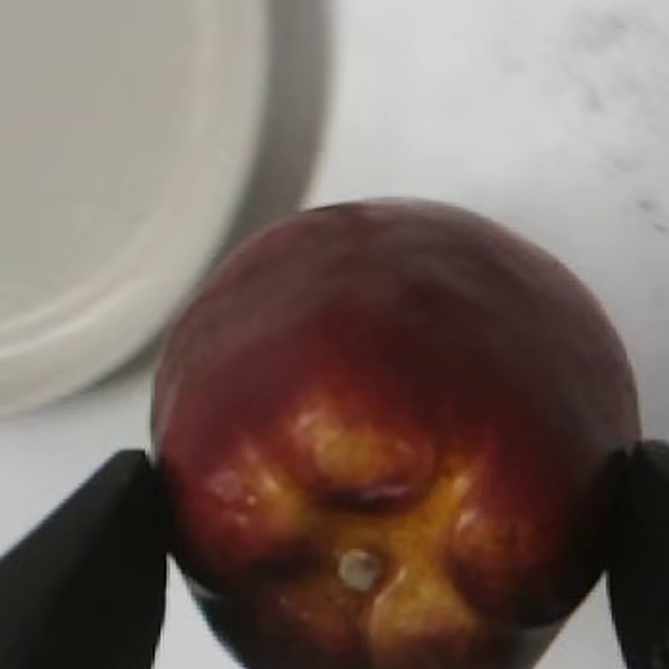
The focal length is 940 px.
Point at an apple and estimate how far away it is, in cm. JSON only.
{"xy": [396, 431], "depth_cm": 9.8}
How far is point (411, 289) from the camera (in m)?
0.109
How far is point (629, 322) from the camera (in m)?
0.230
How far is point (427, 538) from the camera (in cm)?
9.9
